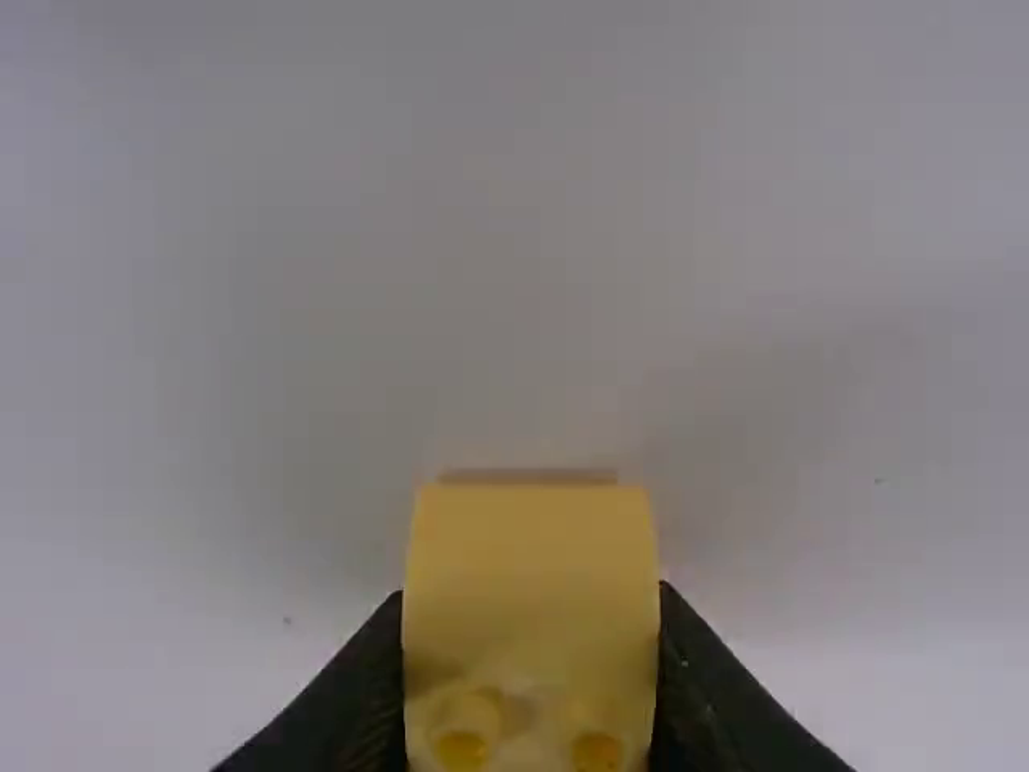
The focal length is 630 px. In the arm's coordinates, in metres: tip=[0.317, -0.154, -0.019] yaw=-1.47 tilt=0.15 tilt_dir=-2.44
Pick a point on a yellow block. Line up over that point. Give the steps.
Yellow block: pixel (531, 563)
Spot straight below the gripper: (531, 619)
Error right in the image ~ 0.000 m
Error up in the image ~ 0.020 m
Image right, in the arm's axes = (cos(yaw), sin(yaw)) = (cos(-1.47), sin(-1.47)) = (0.101, -0.995)
Image up, in the arm's axes = (-sin(yaw), cos(yaw)) = (0.995, 0.101)
Move = error right * image right + error up * image up = 0.000 * (0.101, -0.995) + 0.020 * (0.995, 0.101) = (0.020, 0.002) m
Goal = tip + move = (0.317, -0.154) + (0.020, 0.002) = (0.337, -0.152) m
Length of the move = sqrt(0.020**2 + 0.002**2) = 0.02010 m
Already lined up (within 0.02 m)? 0.02010 >= 0.02, so no
